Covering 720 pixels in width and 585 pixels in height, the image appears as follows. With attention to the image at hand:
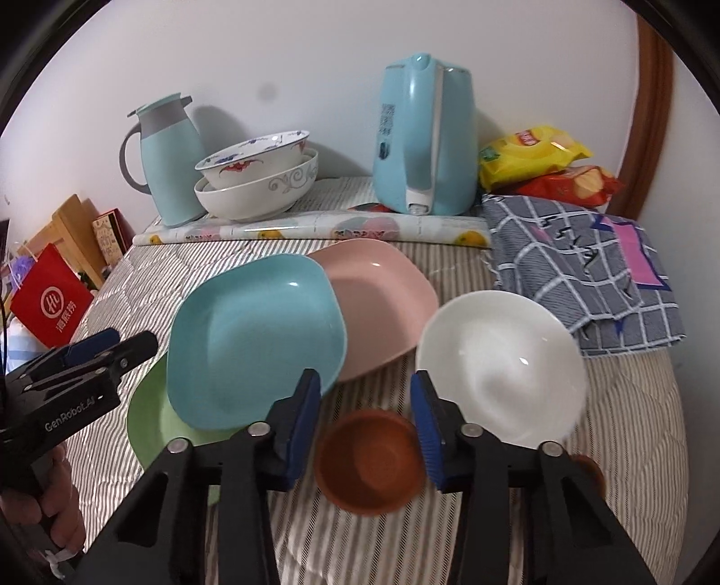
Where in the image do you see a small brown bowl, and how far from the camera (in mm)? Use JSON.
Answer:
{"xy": [369, 458], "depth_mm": 173}

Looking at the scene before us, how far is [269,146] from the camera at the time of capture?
404mm

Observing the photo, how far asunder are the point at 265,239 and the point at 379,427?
282 mm

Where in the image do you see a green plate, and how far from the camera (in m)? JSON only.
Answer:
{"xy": [149, 427], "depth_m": 0.182}

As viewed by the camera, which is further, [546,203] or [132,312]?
[132,312]

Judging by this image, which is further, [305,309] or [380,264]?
[380,264]

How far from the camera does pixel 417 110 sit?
0.662ft

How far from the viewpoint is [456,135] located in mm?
261

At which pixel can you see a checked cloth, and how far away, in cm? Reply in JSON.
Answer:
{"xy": [585, 279], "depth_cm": 21.5}

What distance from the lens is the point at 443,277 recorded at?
283mm

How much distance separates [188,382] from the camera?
17.5cm

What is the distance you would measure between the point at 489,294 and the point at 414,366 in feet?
0.276

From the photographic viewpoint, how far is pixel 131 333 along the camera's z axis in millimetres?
269

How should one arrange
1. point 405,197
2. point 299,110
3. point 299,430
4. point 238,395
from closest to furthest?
point 299,430
point 238,395
point 405,197
point 299,110

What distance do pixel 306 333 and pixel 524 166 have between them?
1.141 ft

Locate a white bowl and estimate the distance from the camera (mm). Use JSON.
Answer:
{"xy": [500, 365], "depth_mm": 195}

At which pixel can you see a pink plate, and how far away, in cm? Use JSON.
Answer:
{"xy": [383, 296], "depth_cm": 27.3}

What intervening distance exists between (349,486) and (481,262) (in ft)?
0.857

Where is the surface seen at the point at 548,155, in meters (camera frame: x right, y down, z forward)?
(0.249, -0.206, 0.276)

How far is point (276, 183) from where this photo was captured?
30.5cm

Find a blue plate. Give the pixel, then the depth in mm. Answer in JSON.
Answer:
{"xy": [252, 338], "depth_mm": 210}

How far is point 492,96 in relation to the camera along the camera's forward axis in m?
0.311

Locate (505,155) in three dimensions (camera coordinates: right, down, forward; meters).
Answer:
(0.194, -0.209, 0.307)
